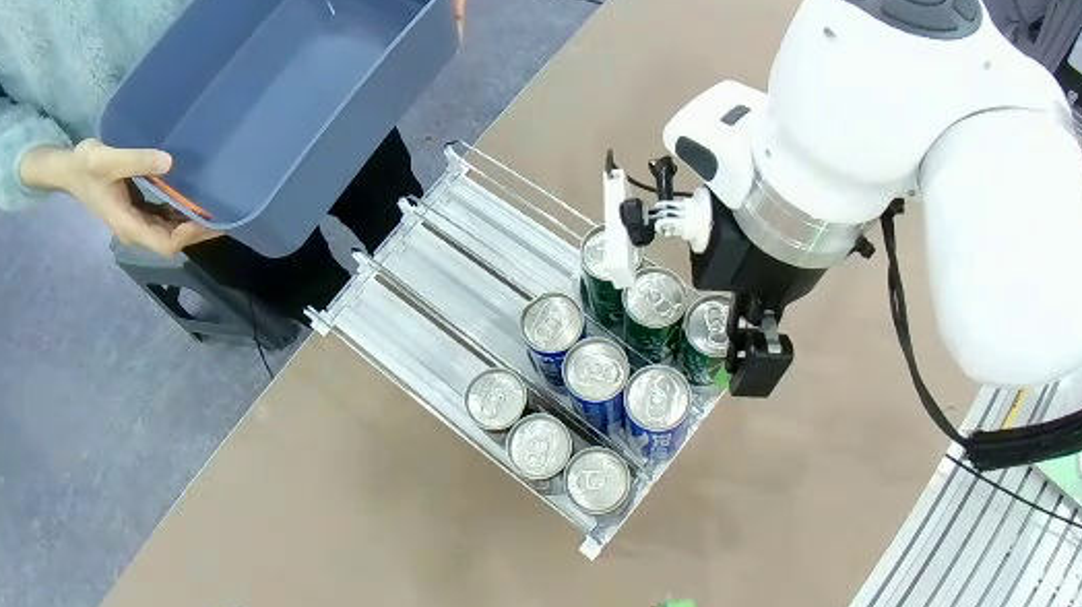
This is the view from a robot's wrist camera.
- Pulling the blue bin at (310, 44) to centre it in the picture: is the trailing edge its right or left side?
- left
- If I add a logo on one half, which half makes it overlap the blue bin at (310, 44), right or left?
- left
